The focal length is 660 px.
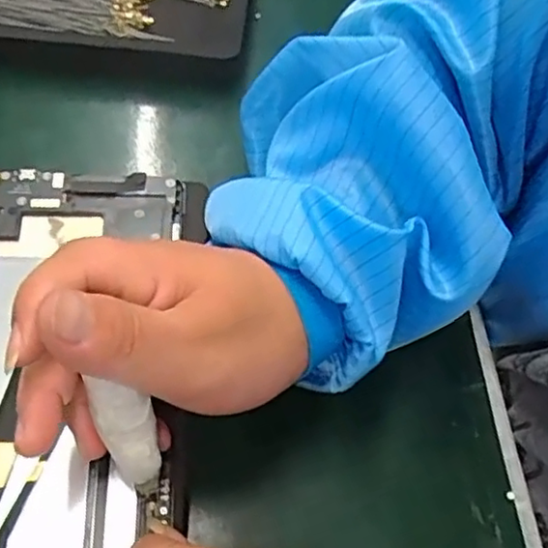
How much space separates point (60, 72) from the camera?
39.0 cm

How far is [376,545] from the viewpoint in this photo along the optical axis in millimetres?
265

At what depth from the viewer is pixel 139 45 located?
38.6 centimetres

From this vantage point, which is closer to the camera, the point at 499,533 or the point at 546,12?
the point at 546,12

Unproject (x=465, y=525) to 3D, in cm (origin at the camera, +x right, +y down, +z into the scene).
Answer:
(7.8, 10.3, 27.3)

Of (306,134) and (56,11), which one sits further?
(56,11)

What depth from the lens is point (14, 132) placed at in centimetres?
38.0

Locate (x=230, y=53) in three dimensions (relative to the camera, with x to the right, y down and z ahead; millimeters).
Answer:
(-26, -124, 386)

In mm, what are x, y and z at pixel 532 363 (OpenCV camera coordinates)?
(103, 37, 278)

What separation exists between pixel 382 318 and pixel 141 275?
0.09 meters

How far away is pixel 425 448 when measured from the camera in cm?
29.0

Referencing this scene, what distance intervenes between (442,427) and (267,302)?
0.12m

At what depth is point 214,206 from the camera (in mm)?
266

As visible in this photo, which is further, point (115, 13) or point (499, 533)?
point (115, 13)

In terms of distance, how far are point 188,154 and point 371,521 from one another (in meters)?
0.21

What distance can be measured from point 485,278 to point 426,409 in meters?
0.09

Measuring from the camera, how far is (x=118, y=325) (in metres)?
0.18

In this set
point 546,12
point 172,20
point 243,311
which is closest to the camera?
point 243,311

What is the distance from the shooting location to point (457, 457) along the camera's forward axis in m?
0.29

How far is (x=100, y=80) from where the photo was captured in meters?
0.39

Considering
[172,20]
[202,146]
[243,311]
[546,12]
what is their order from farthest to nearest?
1. [172,20]
2. [202,146]
3. [546,12]
4. [243,311]

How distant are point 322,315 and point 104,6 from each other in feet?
0.89

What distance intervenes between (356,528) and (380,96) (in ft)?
0.55
